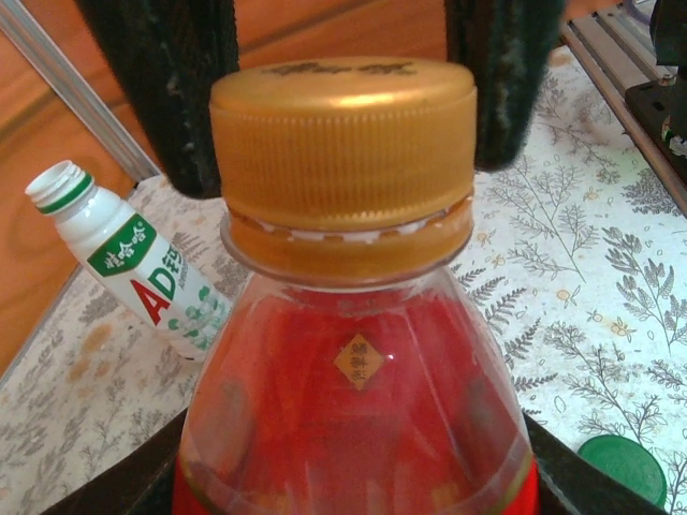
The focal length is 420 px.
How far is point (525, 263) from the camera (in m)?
0.33
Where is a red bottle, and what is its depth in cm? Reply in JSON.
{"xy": [354, 396], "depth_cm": 5.1}
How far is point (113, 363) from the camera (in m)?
0.44
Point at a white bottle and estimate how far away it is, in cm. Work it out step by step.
Position in the image: (108, 236)
Edges: (103, 285), (155, 230)
Apparent size = sqrt((155 - 103)^2 + (285 - 230)^2) = 76 px
Physical size: about 5.6 cm
Distance = focal length * physical size / apparent size = 420 * 5.6 / 76 = 30.9 cm
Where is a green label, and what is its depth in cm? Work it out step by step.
Position in the image: (122, 252)
Edges: (100, 273), (151, 226)
Apparent size = sqrt((151 - 100)^2 + (273 - 226)^2) = 69 px
Physical size: about 4.9 cm
Distance = focal length * physical size / apparent size = 420 * 4.9 / 69 = 29.8 cm
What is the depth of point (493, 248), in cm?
35.4
